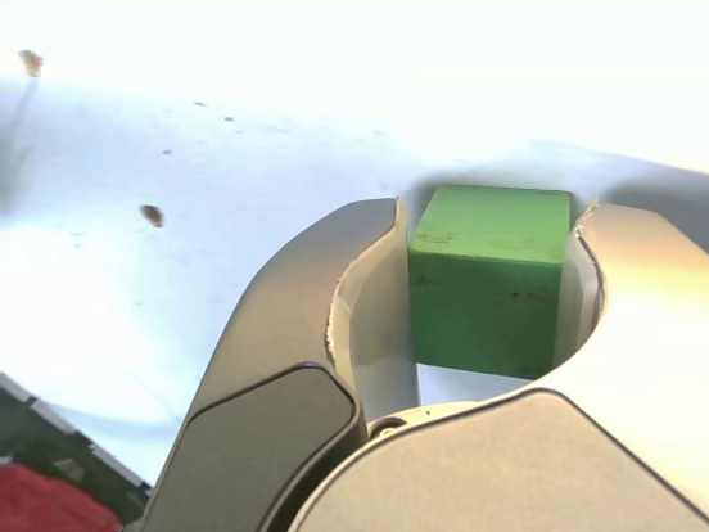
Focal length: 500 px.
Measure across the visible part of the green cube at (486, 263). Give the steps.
Actual size ≈ 5.2 cm
Endpoints: (472, 370), (496, 189)
Size in pixels = √((496 − 472)² + (370 − 189)²) = 183 px
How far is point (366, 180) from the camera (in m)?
0.166
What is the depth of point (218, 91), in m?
0.164
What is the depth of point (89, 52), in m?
0.171
